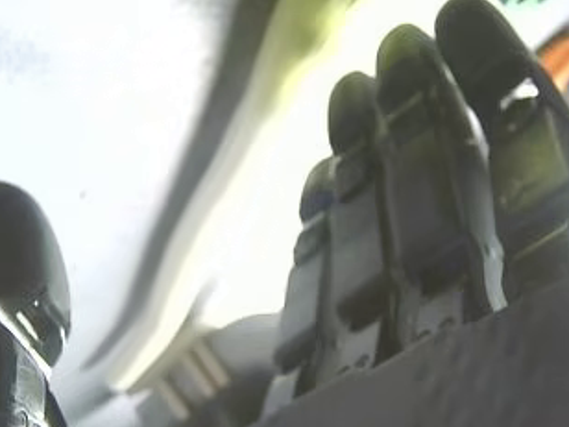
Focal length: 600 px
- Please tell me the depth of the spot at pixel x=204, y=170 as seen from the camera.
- approximately 0.245 metres
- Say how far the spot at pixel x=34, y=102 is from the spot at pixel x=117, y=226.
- approximately 0.092 metres
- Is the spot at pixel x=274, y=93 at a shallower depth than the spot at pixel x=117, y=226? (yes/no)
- yes
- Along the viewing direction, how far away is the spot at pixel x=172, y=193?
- approximately 0.245 metres
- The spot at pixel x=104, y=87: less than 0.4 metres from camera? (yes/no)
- yes
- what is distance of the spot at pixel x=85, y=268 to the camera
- approximately 0.261 metres
